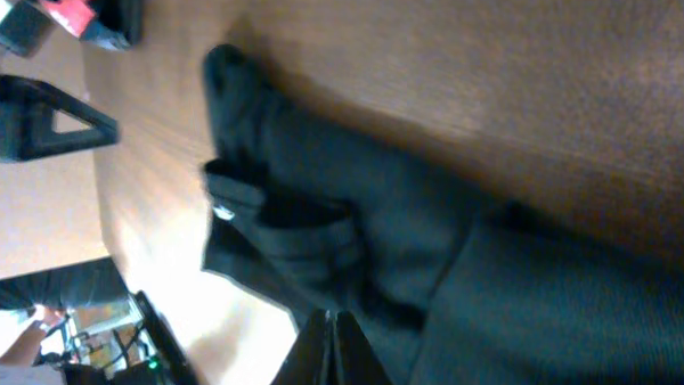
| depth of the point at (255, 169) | 24 centimetres |
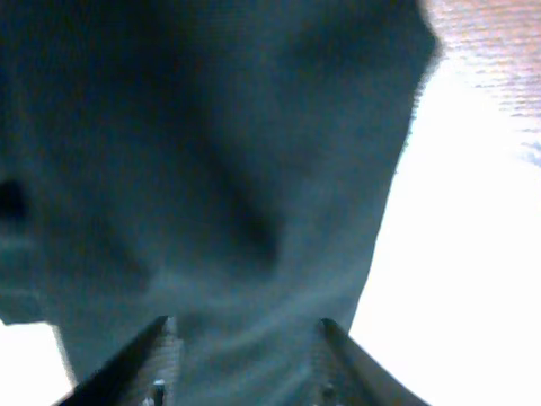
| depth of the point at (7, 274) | 15 centimetres |
